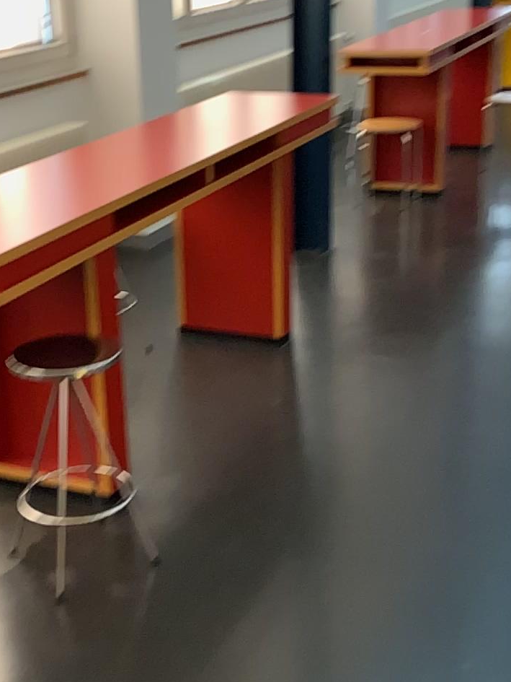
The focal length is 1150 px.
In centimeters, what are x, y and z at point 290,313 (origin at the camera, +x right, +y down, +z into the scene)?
(14, -12, 480)

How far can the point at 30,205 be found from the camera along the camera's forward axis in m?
3.00

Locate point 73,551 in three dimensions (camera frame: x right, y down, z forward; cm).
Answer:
(-49, 56, 307)

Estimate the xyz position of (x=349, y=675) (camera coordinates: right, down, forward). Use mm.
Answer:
(207, 738, 2554)

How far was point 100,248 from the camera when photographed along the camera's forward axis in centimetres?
313

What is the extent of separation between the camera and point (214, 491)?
3368 mm

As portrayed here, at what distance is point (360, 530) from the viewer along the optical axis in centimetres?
316

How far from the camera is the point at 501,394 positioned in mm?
4018

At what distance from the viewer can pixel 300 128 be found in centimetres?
435

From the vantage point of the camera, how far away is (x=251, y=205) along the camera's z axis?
14.5 ft

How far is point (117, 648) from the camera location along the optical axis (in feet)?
8.70

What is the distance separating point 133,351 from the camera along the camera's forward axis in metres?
4.45
